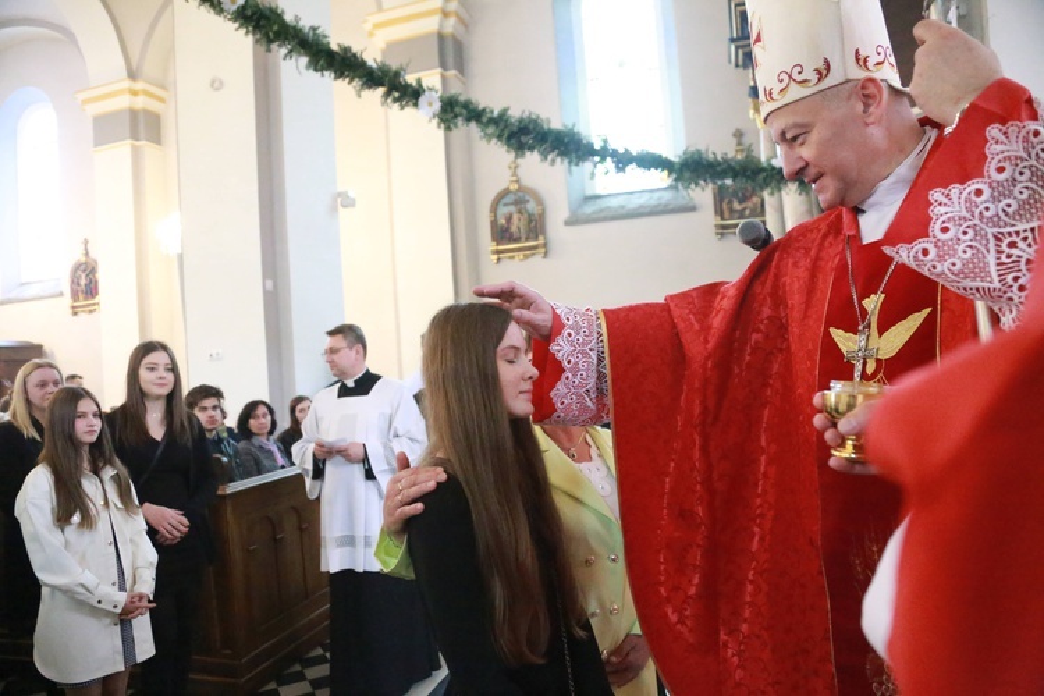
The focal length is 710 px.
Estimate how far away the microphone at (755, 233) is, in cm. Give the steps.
Edge pixels: (744, 220), (763, 249)
Actual size across the line of sight: about 9.4 cm
Size in the image = sqrt((763 - 744)^2 + (249 - 220)^2) = 35 px
Depth = focal length * actual size / size in the image = 710 * 9.4 / 35 = 190.7 cm
